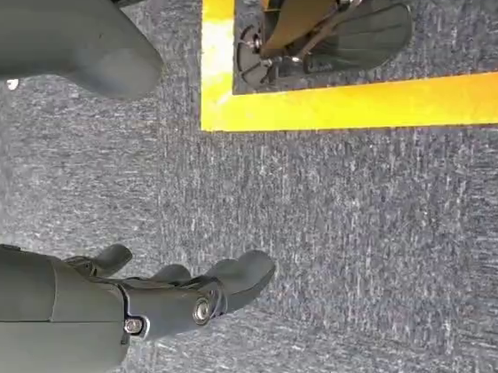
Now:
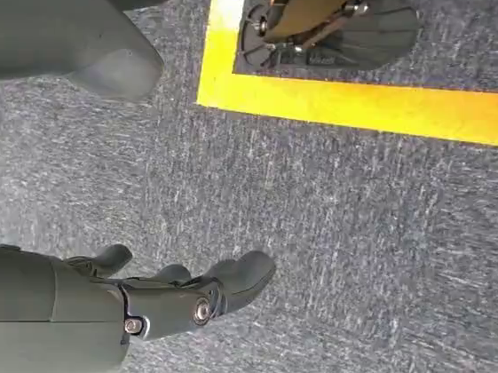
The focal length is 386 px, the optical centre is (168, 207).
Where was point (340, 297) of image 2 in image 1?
[381, 305]
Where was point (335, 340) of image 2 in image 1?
[385, 354]
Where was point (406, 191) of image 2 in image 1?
[431, 183]
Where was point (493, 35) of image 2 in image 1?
[489, 16]
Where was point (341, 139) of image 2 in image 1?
[353, 142]
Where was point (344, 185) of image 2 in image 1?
[365, 187]
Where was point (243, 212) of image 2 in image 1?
[264, 231]
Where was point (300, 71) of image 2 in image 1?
[300, 82]
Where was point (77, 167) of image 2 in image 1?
[89, 211]
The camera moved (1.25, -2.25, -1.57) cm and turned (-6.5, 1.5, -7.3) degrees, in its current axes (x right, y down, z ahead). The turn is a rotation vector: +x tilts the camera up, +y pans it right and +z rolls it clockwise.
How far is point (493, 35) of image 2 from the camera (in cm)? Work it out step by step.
In image 1: (489, 16)
Lens distortion: small
Without the rotation = (489, 16) rotated by (6.5, -1.5, 7.3) degrees = (515, 8)
Disparity in y = 8 - 35 = -27 px
Pixels from centre = 8 - 207 = -199 px
Depth = (focal length * move down - pixels from centre * move ahead) / disparity = (386 * (-2.25) - (-199) * (-1.57)) / (-27) = (-868.5 - 312.43) / (-27) = -1180.93 / (-27) = 43.7 cm
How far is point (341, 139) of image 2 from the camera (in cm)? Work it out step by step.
In image 1: (353, 142)
Lens distortion: small
Without the rotation = (353, 142) rotated by (6.5, -1.5, 7.3) degrees = (354, 121)
Disparity in y = 121 - 139 = -18 px
Pixels from centre = 121 - 207 = -86 px
Depth = (focal length * move down - pixels from centre * move ahead) / disparity = (386 * (-2.25) - (-86) * (-1.57)) / (-18) = (-868.5 - 135.02) / (-18) = -1003.52 / (-18) = 55.8 cm
